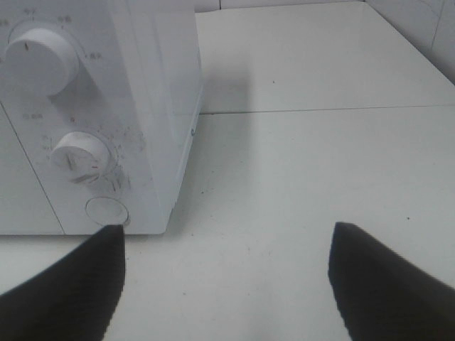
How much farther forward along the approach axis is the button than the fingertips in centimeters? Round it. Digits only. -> 17
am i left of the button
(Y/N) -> N
